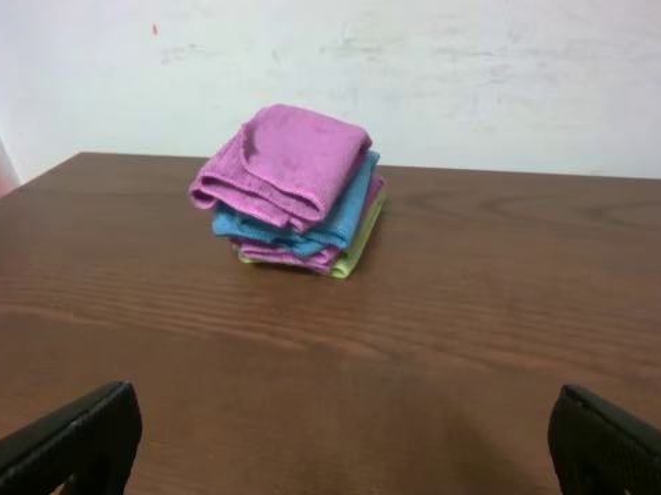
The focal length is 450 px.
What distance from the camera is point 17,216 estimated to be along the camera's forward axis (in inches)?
21.40

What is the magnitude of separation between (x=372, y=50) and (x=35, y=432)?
0.608 metres

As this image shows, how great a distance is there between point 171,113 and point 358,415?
0.593 m

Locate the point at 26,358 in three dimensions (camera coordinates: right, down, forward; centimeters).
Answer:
(-23.2, 8.5, 34.5)

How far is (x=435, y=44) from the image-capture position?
22.47 inches

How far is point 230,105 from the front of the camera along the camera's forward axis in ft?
2.225

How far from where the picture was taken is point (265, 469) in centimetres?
26.0

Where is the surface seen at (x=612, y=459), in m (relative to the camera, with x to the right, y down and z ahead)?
(0.047, 0.036, 0.073)

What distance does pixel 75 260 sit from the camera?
1.503 feet

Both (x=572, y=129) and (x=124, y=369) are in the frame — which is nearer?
(x=124, y=369)

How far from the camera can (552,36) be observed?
0.533m

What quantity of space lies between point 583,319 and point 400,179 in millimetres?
297

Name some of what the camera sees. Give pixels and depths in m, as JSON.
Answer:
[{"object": "blue cloth", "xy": [263, 228], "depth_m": 0.378}]

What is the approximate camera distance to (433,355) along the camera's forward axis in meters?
0.327

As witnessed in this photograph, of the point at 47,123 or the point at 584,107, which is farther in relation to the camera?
the point at 47,123

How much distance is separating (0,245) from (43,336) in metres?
0.191

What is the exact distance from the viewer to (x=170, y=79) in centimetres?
68.0
